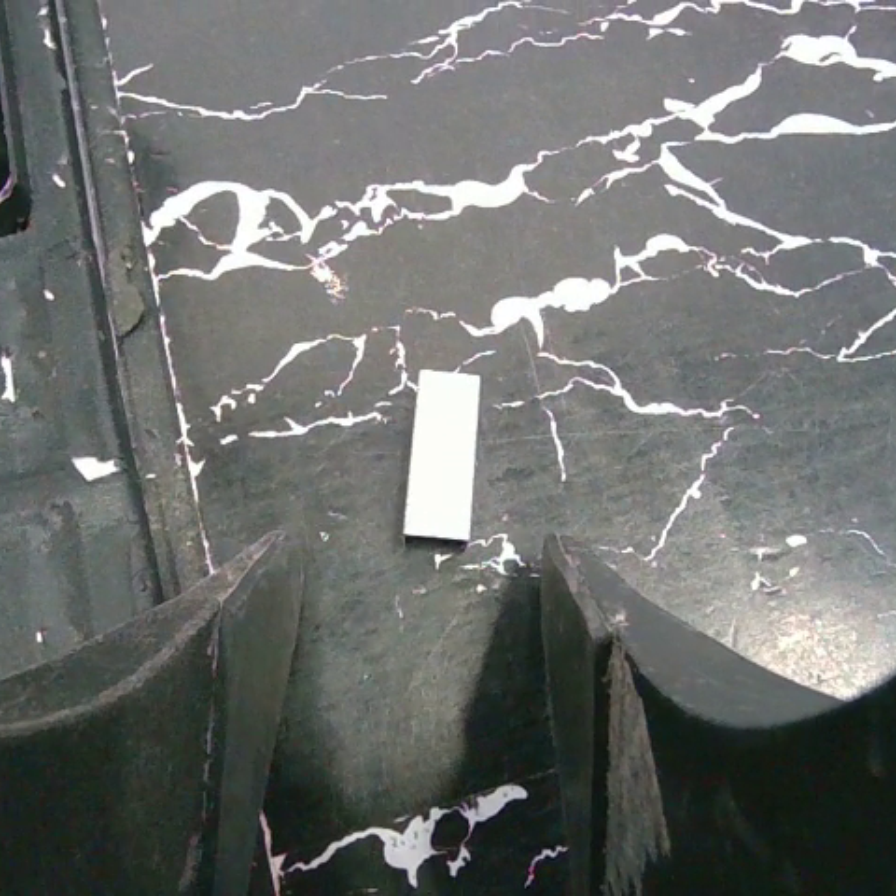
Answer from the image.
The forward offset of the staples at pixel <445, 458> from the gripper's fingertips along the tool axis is 1.8 cm.
